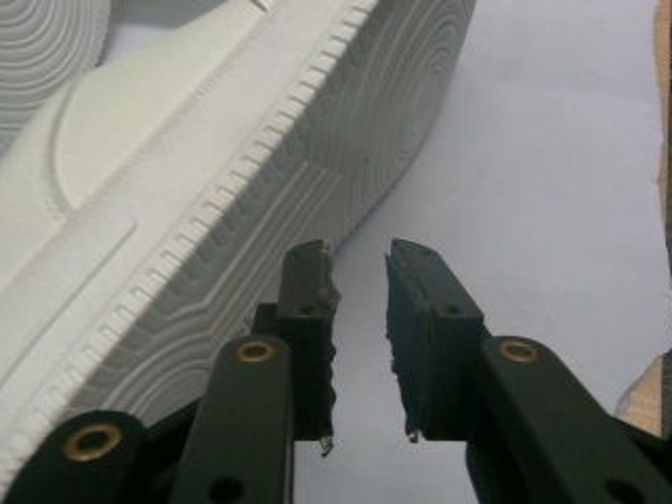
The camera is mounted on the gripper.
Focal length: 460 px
**Question:** Which of point <330, 110> and point <502, 89> is at the front, depth-wise? Answer in a sentence.
**Answer:** I'd say point <330, 110>.

**Question:** Which of point <561, 204> and point <639, 393> is at the front, depth-wise? Answer in a sentence.
**Answer:** I'd say point <639, 393>.

**Question:** Which of point <282, 248> and point <244, 452> is at the front, depth-wise? Answer in a sentence.
**Answer:** I'd say point <244, 452>.

**Question:** Measure the straight-line distance from point <502, 89> to point <244, 452>. Tell me briefly.
**Answer:** approx 9.7 inches

**Question:** depth from camera for point <517, 261>
Tell me briefly.
**Answer:** About 7.7 inches from the camera.

**Question:** What distance separates point <639, 393> from point <282, 248>? Tell me briefly.
**Answer:** Just about 5.6 inches.

**Question:** How far apart are point <517, 261> and point <561, 204> in real space, point to point? Tell me briefly.
**Answer:** approx 1.5 inches

